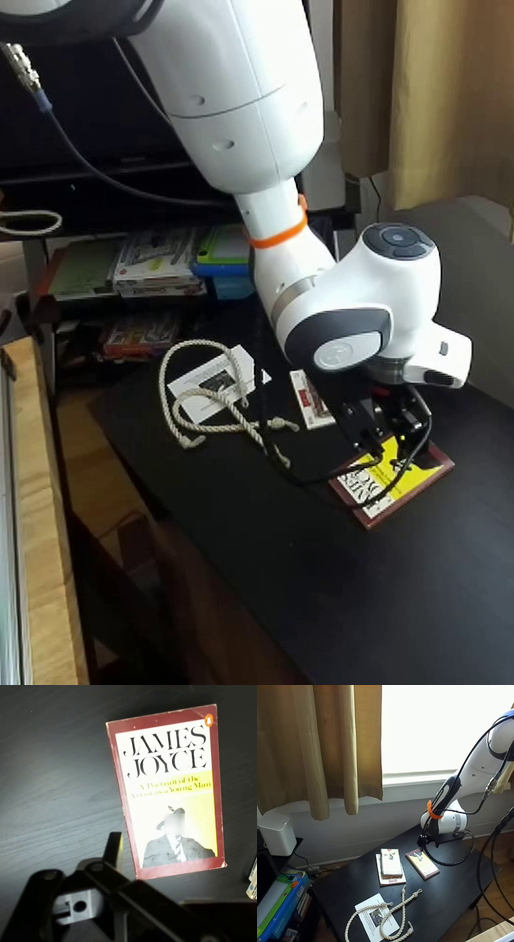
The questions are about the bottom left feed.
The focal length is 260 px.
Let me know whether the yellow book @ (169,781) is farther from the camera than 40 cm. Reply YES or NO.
NO
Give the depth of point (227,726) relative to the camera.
About 26.1 cm
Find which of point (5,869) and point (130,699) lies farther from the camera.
Point (5,869)
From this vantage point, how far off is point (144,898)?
About 8.7 cm
